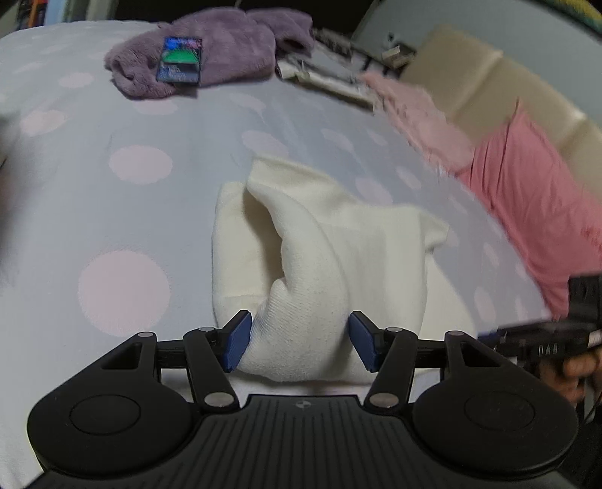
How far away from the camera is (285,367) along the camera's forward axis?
14.9 centimetres

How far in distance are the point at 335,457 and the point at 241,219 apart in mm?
206

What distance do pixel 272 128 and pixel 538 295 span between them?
763mm

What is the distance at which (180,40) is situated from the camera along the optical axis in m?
0.379

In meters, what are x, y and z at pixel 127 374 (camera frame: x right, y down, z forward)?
(-0.049, 0.033, 0.065)

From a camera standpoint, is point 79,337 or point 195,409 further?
point 79,337

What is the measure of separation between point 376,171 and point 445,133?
0.471 m

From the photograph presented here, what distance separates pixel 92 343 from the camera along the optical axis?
144 millimetres

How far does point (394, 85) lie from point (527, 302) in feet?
2.899

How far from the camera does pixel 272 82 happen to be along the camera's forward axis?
1.834 feet

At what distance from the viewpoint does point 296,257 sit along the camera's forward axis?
0.155 metres

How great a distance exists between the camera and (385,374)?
7.4 centimetres

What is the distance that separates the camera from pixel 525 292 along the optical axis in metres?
0.515

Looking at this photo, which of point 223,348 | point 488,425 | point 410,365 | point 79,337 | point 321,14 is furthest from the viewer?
point 321,14

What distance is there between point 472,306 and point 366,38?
171.3 centimetres

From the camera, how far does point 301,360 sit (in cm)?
14.9

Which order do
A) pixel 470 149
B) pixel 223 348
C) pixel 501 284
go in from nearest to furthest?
1. pixel 223 348
2. pixel 501 284
3. pixel 470 149

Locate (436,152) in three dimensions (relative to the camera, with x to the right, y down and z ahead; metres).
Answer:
(0.379, -0.297, 0.699)

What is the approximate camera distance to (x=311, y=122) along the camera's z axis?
0.490m

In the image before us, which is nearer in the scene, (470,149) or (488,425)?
(488,425)

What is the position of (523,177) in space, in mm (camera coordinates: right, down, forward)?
(652, -237, 626)

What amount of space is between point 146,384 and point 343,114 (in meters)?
0.678

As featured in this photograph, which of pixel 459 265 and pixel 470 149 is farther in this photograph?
pixel 470 149
